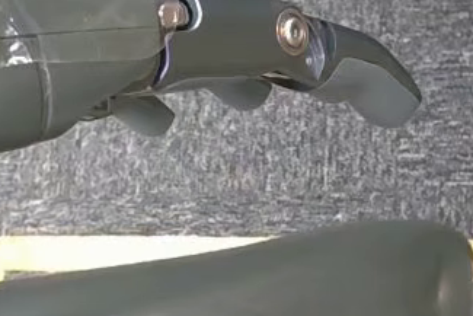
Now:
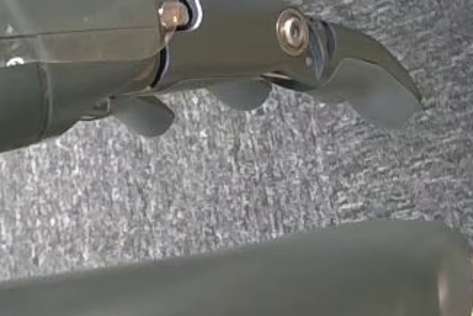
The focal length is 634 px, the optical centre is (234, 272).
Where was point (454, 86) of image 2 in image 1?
out of view
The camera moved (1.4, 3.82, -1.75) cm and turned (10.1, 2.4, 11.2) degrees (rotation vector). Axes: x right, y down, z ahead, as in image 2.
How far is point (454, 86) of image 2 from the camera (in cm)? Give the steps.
In image 1: out of view, so can't triangulate
Estimated depth ≈ 68.0 cm
